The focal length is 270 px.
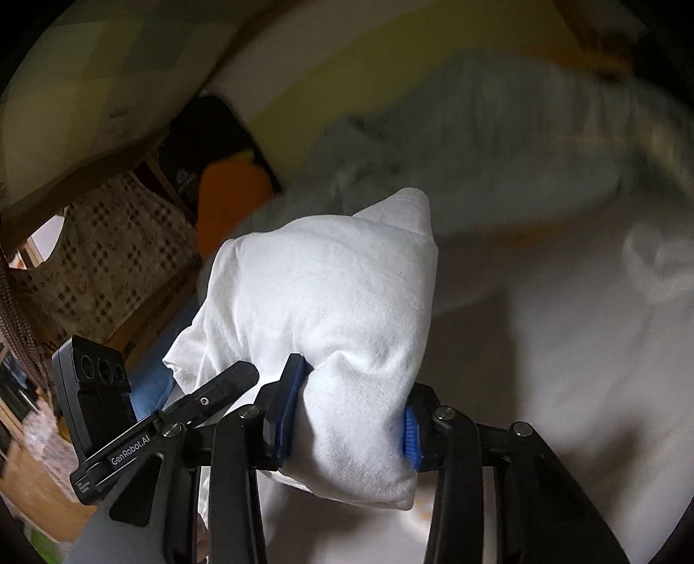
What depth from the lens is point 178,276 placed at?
103.0 cm

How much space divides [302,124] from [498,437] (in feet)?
3.60

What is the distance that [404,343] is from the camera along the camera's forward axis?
0.10 m

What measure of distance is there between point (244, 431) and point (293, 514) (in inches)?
9.46

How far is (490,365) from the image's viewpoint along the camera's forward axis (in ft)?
0.76

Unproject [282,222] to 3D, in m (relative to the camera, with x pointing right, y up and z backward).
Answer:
(-0.177, 0.194, -0.703)

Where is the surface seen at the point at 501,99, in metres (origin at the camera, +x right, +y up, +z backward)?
(0.354, 0.443, -0.409)

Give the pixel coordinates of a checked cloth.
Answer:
(108,260)

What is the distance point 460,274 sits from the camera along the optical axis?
0.37 metres

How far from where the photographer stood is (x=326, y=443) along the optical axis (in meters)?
0.08

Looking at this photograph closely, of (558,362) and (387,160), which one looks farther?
(387,160)

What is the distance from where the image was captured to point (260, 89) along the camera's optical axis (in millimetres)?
795

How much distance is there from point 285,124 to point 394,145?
50.1 centimetres

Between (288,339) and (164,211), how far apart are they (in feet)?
4.09

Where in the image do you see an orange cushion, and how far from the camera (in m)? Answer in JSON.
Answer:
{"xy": [230, 195], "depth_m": 0.936}

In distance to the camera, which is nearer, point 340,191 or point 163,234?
point 340,191

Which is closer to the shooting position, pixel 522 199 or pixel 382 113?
pixel 522 199

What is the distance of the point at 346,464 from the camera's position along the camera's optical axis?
0.250ft

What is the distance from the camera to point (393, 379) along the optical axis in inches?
3.58
